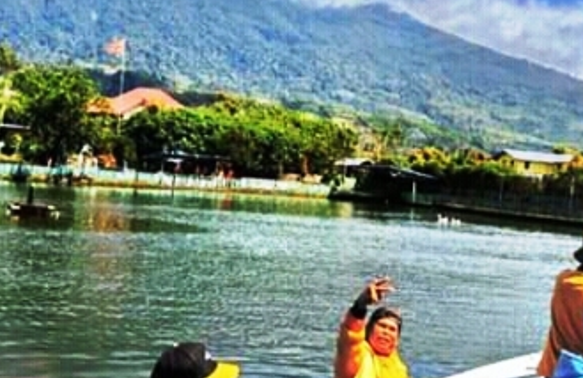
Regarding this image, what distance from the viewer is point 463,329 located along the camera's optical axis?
21648 mm

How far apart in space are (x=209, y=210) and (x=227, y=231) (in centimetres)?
2021

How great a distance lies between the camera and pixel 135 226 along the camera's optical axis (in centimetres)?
4524

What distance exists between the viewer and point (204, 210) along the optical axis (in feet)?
218

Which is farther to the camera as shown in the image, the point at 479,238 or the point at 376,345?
the point at 479,238

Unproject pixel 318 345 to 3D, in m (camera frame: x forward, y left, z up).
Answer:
(17.81, -0.45, -2.63)

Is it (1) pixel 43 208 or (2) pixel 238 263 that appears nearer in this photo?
(2) pixel 238 263

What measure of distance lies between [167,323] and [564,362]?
13.6 meters

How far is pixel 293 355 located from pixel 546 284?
18.4 meters

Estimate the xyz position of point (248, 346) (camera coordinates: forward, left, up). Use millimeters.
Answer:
(17212, 693, -2570)

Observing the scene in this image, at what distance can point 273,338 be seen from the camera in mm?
18261

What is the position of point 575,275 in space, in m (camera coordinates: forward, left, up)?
(7.10, -1.90, -0.58)

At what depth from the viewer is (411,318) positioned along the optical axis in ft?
74.3

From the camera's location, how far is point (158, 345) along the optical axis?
1660cm

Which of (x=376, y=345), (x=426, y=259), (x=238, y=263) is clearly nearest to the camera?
(x=376, y=345)

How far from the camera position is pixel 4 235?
35722 millimetres

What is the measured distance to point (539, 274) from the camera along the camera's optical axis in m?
36.9

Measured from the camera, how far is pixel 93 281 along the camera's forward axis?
24640 mm

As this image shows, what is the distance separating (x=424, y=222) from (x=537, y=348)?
5268 cm

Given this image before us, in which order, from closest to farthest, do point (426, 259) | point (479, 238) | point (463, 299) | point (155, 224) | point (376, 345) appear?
point (376, 345) < point (463, 299) < point (426, 259) < point (155, 224) < point (479, 238)

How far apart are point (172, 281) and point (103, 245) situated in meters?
9.01

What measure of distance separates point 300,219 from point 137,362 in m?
49.8
